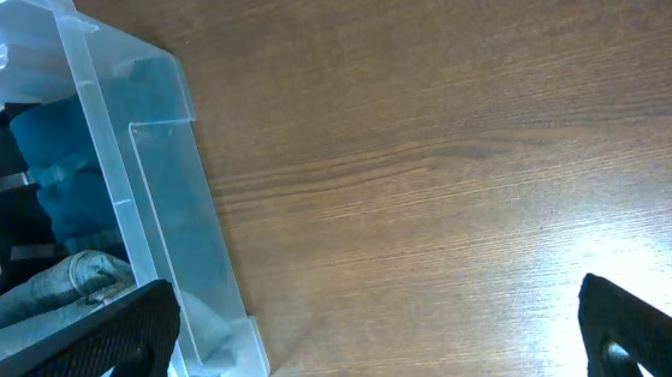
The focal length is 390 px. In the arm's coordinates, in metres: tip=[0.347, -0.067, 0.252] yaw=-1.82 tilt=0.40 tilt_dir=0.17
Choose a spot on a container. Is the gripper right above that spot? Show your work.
Container: pixel (31, 60)
Where the gripper would land: (413, 179)
Gap right in the picture ≈ -0.308 m
Gap up in the picture ≈ 0.100 m
Picture right, in the arm's axes = (cos(yaw), sin(yaw)) = (cos(-1.82), sin(-1.82)) = (-0.247, -0.969)
Picture up, in the arm's axes = (-sin(yaw), cos(yaw)) = (0.969, -0.247)
Move = gap right × picture right + gap up × picture up = -0.308 × (-0.247, -0.969) + 0.100 × (0.969, -0.247) = (0.173, 0.274) m
Target = tip + move = (0.347, -0.067) + (0.173, 0.274) = (0.520, 0.207) m
Distance to move = √(0.173² + 0.274²) = 0.324 m
Lined up (within 0.02 m)? 0.324 ≥ 0.02, so no
